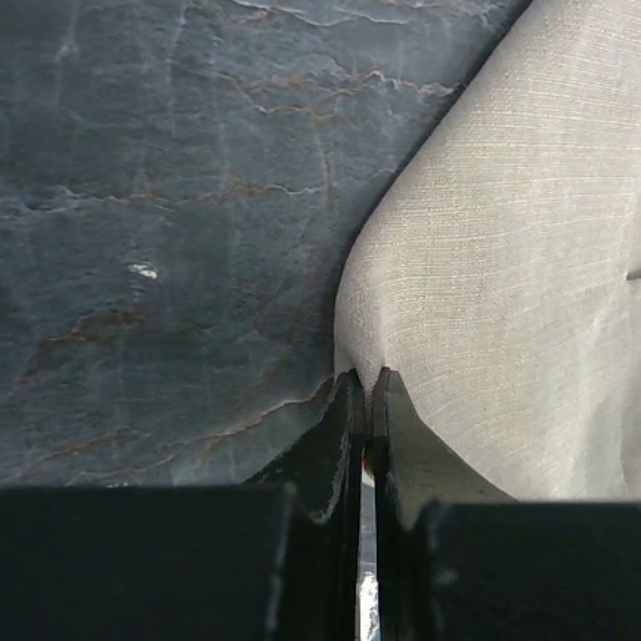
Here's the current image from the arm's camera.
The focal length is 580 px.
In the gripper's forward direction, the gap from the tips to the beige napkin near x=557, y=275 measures 6 centimetres.
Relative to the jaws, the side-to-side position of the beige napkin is 7 centimetres right.
